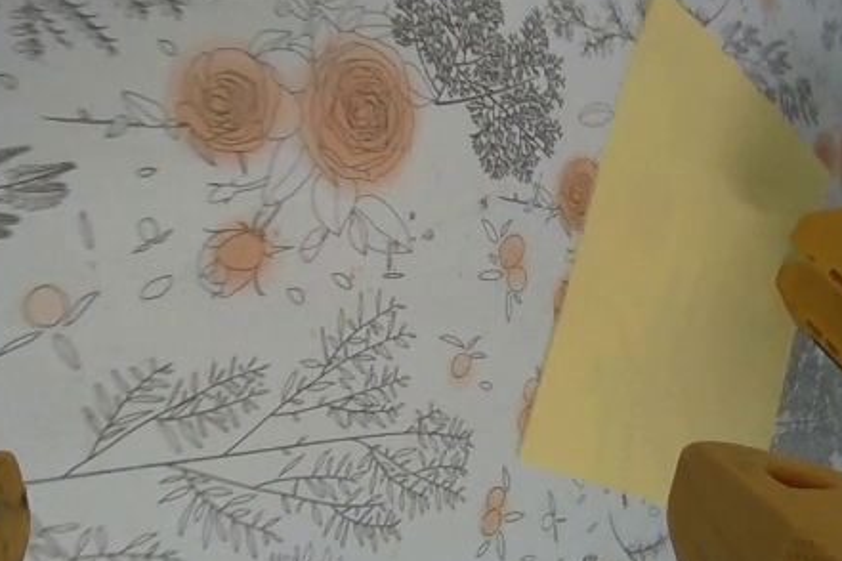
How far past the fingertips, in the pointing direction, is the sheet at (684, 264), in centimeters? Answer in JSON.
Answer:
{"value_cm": 21.1}
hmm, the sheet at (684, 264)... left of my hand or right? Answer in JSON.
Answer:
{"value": "right"}
